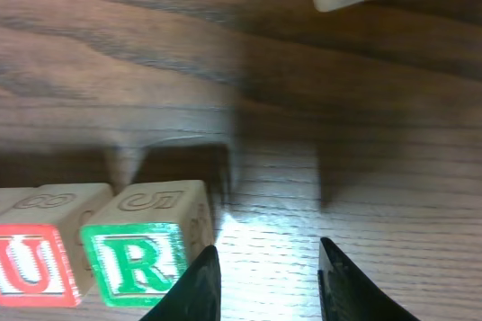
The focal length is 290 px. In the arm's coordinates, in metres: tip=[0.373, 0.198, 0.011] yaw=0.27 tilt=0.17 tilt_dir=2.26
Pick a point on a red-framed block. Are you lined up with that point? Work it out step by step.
Red-framed block: at (26, 271)
Where the gripper would land: (264, 236)
Error right in the picture ≈ -0.071 m
Error up in the picture ≈ 0.002 m
Picture right, in the arm's axes = (cos(yaw), sin(yaw)) = (cos(0.27), sin(0.27)) = (0.964, 0.267)
Picture up, in the arm's axes = (-sin(yaw), cos(yaw)) = (-0.267, 0.964)
Move = error right * picture right + error up * picture up = -0.071 * (0.964, 0.267) + 0.002 * (-0.267, 0.964) = (-0.069, -0.017) m
Goal = tip + move = (0.373, 0.198) + (-0.069, -0.017) = (0.304, 0.181) m
Length of the move = sqrt((-0.069)^2 + (-0.017)^2) = 0.071 m
Lined up (within 0.02 m)? 0.071 >= 0.02, so no
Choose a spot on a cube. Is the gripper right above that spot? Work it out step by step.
Cube: at (148, 234)
Where the gripper would land: (264, 236)
Error right in the picture ≈ -0.032 m
Error up in the picture ≈ 0.015 m
Picture right, in the arm's axes = (cos(yaw), sin(yaw)) = (cos(0.27), sin(0.27)) = (0.964, 0.267)
Picture up, in the arm's axes = (-sin(yaw), cos(yaw)) = (-0.267, 0.964)
Move = error right * picture right + error up * picture up = -0.032 * (0.964, 0.267) + 0.015 * (-0.267, 0.964) = (-0.035, 0.006) m
Goal = tip + move = (0.373, 0.198) + (-0.035, 0.006) = (0.338, 0.204) m
Length of the move = sqrt((-0.035)^2 + 0.006^2) = 0.036 m
Lined up (within 0.02 m)? 0.036 >= 0.02, so no
